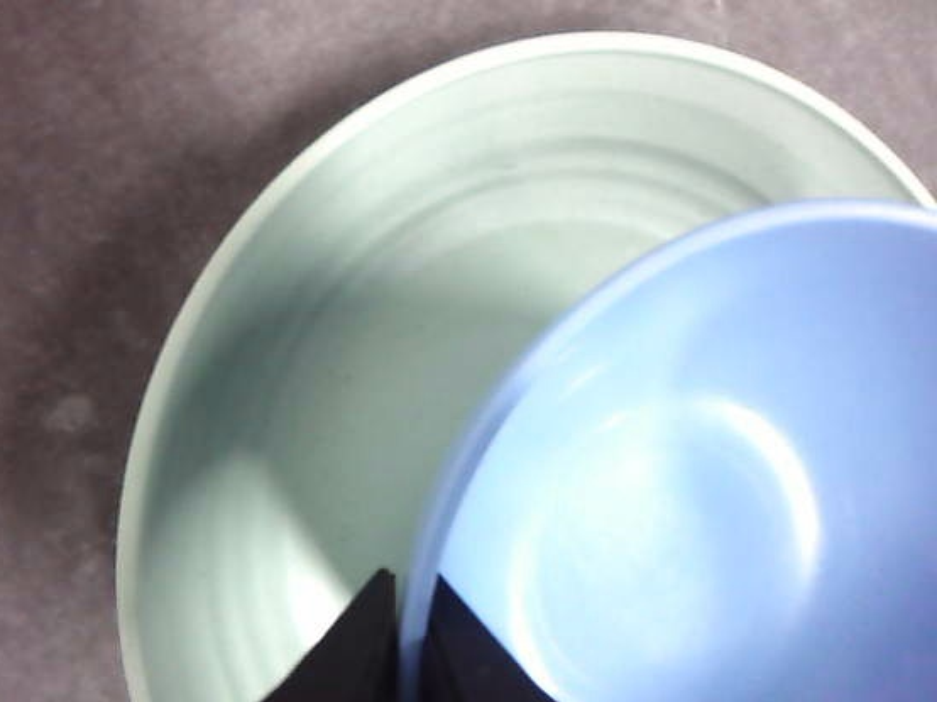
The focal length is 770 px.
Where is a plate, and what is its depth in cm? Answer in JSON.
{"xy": [340, 337], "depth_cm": 15.6}
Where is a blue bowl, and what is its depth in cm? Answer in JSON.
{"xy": [684, 515], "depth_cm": 17.4}
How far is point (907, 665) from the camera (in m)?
0.165
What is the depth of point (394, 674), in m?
0.100
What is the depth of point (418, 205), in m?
0.157
